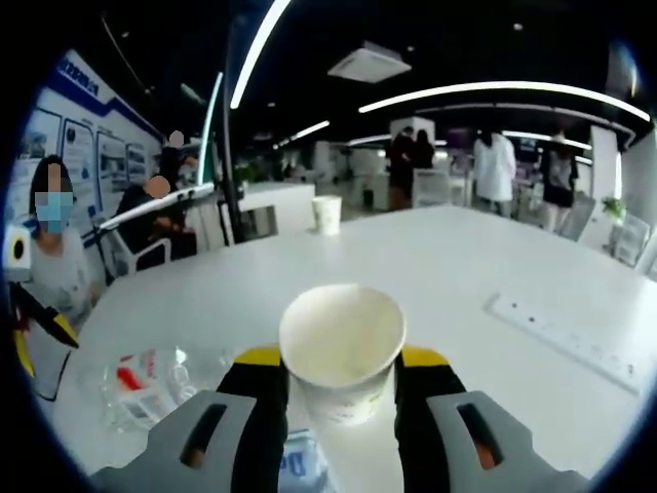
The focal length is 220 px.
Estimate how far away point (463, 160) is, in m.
2.643
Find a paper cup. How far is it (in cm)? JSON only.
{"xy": [326, 205], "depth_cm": 47.4}
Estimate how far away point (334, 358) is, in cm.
8.9
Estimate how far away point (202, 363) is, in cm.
15.7
